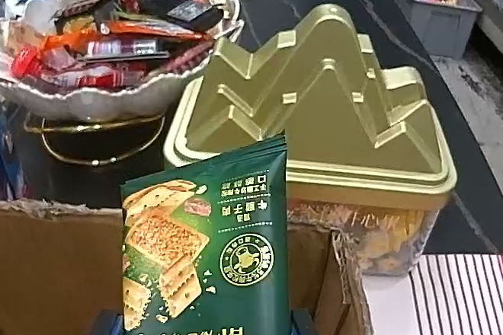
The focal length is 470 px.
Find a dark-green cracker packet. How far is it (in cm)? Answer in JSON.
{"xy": [206, 240], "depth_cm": 11.9}
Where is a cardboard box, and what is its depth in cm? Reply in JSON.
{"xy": [15, 281], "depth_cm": 25.5}
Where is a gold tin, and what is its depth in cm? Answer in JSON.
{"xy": [371, 167], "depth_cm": 29.4}
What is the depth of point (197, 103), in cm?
31.9
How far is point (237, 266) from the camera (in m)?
0.113
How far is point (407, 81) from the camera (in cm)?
28.9
